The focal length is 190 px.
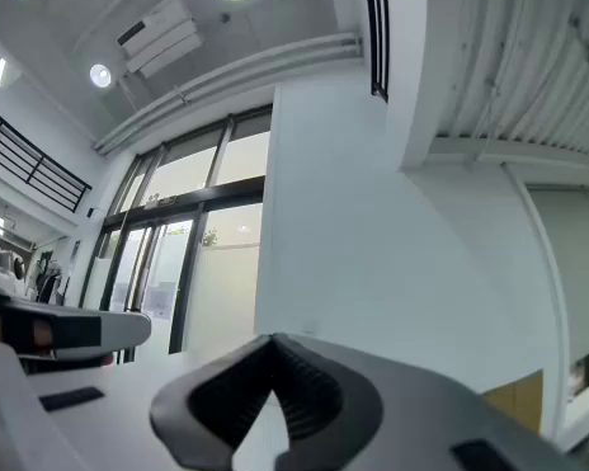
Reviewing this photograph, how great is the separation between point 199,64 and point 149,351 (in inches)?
179.22

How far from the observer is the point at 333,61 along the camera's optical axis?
2497 millimetres

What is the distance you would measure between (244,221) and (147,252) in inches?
56.68

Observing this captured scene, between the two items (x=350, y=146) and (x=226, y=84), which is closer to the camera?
(x=350, y=146)

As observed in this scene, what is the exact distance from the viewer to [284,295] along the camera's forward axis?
4.109 feet

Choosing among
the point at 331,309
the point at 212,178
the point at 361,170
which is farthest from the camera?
the point at 212,178

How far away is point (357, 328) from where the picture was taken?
3.528ft

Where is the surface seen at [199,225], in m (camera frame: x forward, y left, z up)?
(2.049, 1.090, 0.119)

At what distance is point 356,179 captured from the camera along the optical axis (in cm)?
153.2

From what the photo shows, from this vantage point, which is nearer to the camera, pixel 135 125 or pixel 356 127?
pixel 356 127

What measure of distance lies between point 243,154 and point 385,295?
244.8cm

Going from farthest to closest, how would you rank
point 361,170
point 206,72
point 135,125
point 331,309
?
point 135,125 → point 206,72 → point 361,170 → point 331,309

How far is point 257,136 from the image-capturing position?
2660 millimetres

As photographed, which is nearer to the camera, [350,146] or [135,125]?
[350,146]

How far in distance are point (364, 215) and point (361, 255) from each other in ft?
1.04

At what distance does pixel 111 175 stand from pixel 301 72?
421.7 centimetres

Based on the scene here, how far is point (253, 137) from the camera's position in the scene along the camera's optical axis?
2678 millimetres

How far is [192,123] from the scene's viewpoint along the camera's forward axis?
3180mm

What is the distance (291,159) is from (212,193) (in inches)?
41.12

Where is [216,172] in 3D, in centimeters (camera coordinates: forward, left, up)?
(242.3, 106.1, 88.0)

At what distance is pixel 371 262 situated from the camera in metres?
1.23

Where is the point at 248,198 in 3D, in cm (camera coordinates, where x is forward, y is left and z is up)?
(207.4, 51.4, 41.4)

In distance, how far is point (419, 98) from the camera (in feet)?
3.09
